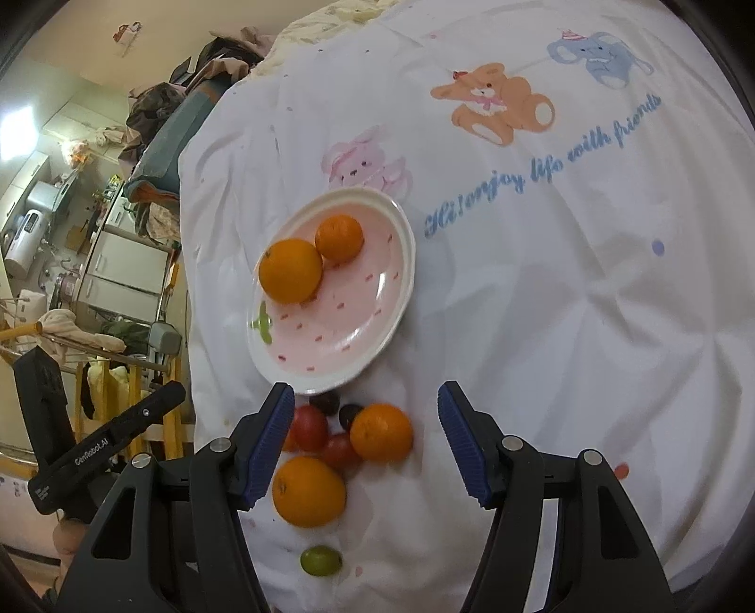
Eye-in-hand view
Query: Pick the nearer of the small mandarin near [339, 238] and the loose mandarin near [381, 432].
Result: loose mandarin
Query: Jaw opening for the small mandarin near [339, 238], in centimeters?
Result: 4
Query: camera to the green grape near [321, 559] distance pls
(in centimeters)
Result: 17
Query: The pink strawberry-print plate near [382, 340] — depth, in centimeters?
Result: 20
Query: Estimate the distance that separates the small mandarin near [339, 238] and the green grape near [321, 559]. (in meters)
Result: 0.27
